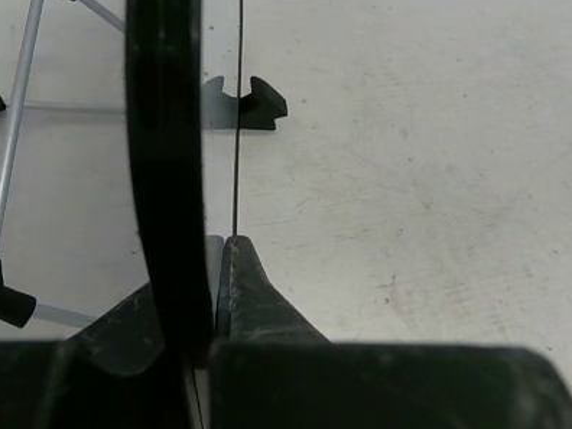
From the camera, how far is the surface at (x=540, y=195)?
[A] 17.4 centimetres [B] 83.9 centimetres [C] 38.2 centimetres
C
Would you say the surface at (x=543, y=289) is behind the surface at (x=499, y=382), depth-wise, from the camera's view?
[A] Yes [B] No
A
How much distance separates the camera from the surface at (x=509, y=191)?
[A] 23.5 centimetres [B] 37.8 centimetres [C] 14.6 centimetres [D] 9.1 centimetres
B
